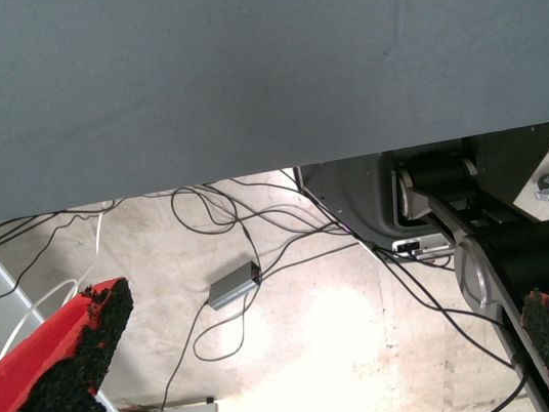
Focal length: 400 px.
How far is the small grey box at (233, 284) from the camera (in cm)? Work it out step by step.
Physical span ≈ 23.9 cm
Edges: (208, 299), (258, 271)
Span in pixels = √((258 − 208)² + (299 − 271)²) = 57 px
Depth = focal length × physical span / span in pixels = 400 × 23.9 / 57 = 167.7 cm
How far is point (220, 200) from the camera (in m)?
1.416
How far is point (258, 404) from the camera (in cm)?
215.2
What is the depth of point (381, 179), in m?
1.021
